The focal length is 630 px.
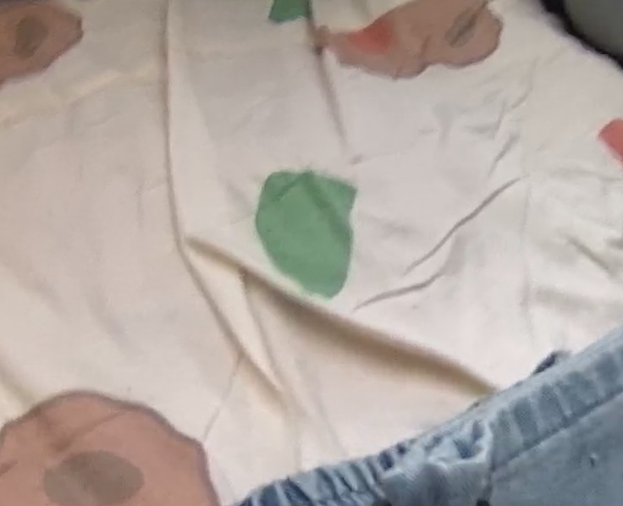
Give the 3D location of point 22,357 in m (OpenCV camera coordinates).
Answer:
(-0.102, 0.032, 0.198)

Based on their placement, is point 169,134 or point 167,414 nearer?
point 167,414

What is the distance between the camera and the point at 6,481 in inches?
6.64

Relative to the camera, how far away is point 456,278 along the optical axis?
29.4cm

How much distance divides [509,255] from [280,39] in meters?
0.19

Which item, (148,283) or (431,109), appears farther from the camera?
(431,109)

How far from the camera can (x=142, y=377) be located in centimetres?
20.9

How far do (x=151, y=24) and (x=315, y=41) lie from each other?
10.4 cm

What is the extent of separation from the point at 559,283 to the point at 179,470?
23.6cm

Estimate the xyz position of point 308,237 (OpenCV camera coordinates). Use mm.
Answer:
(-1, -7, 274)

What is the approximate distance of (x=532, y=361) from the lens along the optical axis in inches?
11.38

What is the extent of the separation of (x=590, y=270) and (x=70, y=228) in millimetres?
285

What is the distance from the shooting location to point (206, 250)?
0.25 metres

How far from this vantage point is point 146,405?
202 millimetres

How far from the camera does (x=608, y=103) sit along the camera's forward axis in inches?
16.79

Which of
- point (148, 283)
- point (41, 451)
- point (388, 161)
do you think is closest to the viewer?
point (41, 451)

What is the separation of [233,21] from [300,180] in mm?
144

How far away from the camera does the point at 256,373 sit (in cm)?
22.4

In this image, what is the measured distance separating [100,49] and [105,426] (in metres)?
0.22

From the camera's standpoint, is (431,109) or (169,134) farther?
(431,109)

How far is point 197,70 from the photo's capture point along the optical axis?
0.33 meters

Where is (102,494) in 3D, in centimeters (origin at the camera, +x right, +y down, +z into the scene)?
(-6.8, 7.2, 17.7)

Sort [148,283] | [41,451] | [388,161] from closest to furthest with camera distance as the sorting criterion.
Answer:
[41,451] → [148,283] → [388,161]
